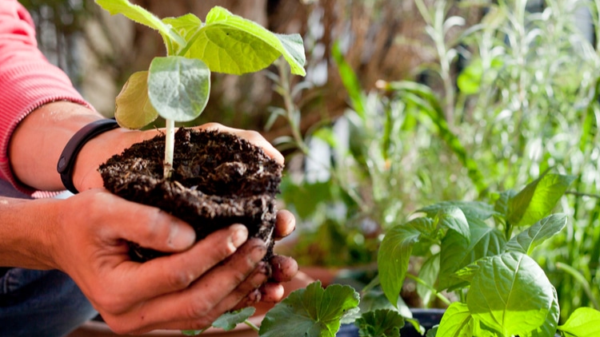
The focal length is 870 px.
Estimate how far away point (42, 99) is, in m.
0.682
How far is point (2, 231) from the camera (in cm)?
53.0
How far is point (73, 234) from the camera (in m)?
0.473
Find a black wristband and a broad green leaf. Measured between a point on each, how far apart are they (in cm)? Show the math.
Black wristband: at (76, 148), depth ≈ 59.6 cm
Broad green leaf: at (243, 45), depth ≈ 50.8 cm
Gap across the image ≈ 13.7 cm
Depth gap = 59.6 − 50.8 = 8.8 cm
Total distance = √(gap across the image² + depth gap²) = √(13.7² + 8.8²) = 16.3 cm
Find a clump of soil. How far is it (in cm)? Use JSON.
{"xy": [200, 183], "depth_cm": 49.2}
